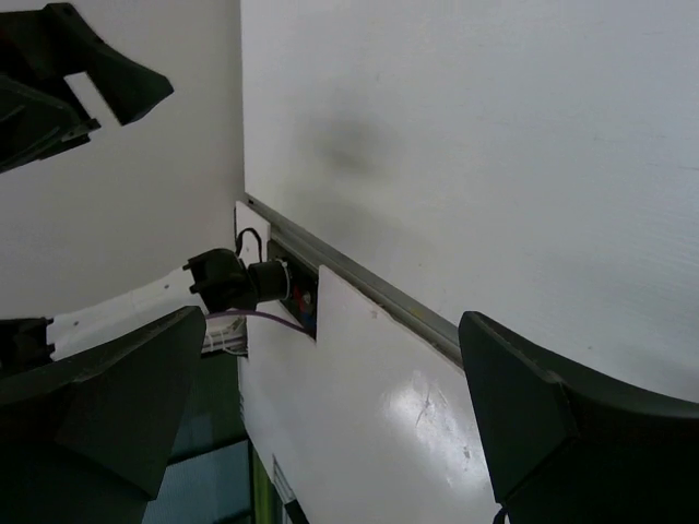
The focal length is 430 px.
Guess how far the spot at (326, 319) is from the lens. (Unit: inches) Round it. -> 23 in from the camera.
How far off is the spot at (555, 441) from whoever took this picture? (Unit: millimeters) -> 81 mm.
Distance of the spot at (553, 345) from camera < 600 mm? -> yep
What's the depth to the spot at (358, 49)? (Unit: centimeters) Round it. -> The depth is 45 cm.
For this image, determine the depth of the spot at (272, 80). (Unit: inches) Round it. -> It's roughly 27 in from the lens.
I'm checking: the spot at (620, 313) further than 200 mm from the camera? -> yep
